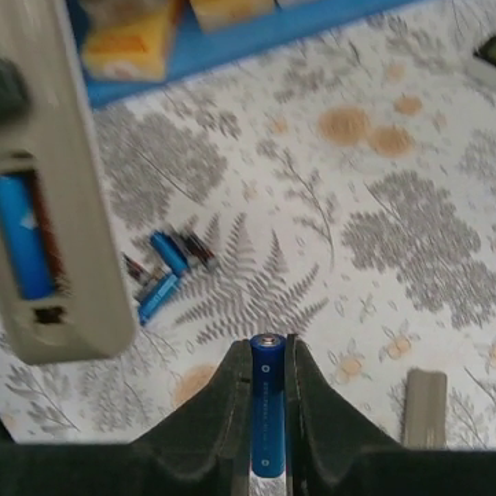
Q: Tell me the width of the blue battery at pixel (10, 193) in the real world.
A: 1.2 cm
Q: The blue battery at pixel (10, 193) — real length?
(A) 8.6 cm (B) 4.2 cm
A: (B)
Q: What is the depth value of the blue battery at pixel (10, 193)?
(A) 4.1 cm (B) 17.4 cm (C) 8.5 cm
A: (B)
